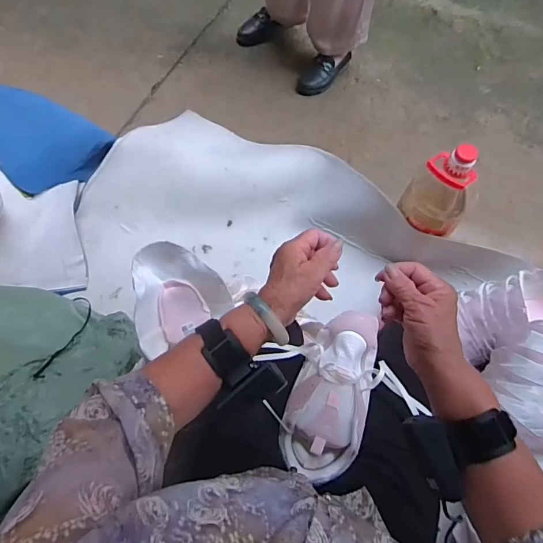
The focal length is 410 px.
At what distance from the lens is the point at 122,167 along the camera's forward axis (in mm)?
1134

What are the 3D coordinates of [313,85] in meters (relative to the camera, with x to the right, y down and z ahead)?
(0.135, -0.604, 1.344)

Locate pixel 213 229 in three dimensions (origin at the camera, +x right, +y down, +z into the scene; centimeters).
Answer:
(-15.5, -11.3, 110.6)

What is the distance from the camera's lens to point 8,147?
3.761 feet

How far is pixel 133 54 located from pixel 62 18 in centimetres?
32.7

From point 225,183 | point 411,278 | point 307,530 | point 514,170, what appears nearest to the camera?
point 307,530

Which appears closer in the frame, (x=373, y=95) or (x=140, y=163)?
(x=140, y=163)

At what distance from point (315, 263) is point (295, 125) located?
98.0 cm

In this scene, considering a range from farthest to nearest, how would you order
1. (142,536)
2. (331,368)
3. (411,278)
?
(331,368) → (411,278) → (142,536)

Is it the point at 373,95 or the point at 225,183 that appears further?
the point at 373,95

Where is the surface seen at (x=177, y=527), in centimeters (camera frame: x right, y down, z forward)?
(-6.9, 18.7, 30.4)

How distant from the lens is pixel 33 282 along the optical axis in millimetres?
1036

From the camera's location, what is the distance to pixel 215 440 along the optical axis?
0.52 meters

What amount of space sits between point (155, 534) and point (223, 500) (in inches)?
3.22

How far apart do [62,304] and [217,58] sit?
3.133 feet

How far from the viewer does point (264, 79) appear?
1.39 meters

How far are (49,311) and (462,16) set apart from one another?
5.828 ft

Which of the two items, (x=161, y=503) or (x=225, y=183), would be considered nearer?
(x=161, y=503)

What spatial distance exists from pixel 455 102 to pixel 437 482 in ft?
4.26

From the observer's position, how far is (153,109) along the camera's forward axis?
4.278 ft

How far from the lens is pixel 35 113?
1198mm

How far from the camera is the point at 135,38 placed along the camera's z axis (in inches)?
57.12

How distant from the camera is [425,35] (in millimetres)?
1495
